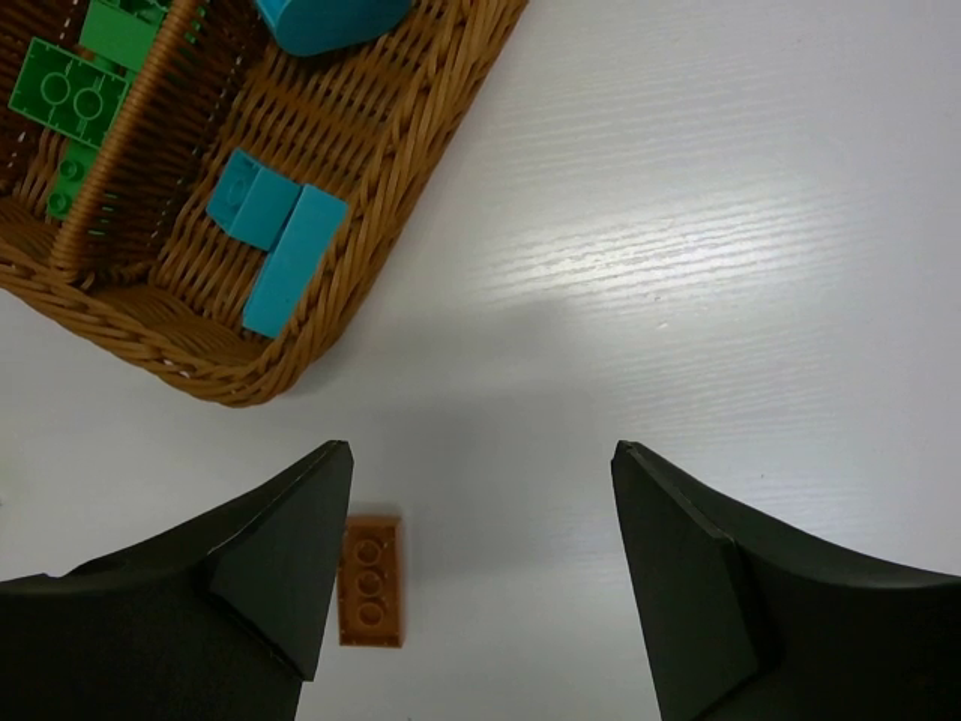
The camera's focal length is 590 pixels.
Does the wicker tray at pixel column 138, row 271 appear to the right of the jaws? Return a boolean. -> False
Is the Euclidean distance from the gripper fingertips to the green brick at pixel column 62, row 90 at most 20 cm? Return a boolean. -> False
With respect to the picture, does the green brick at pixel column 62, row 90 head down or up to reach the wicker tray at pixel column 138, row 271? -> down
